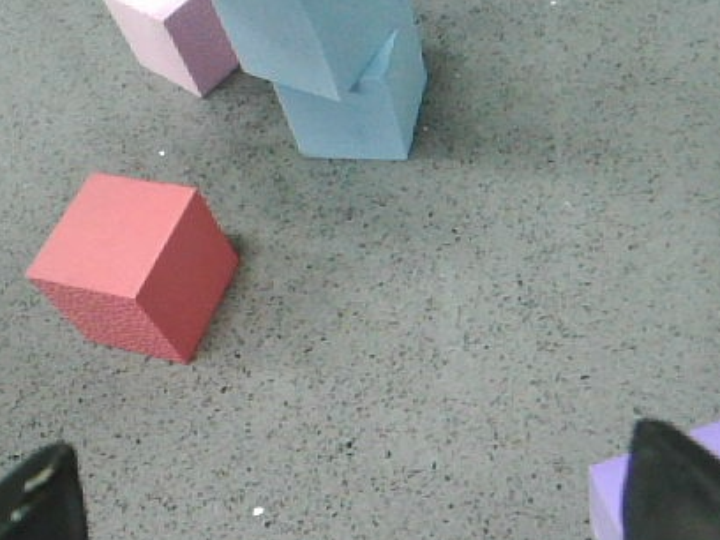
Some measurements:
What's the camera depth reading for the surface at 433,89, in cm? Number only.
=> 48.3
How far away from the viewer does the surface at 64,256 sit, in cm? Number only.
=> 39.0
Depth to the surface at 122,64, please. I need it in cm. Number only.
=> 55.8
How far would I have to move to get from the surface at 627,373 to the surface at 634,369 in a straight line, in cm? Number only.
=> 0.3
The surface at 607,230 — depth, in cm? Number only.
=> 40.7
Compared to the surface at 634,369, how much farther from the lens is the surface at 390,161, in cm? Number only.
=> 9.5
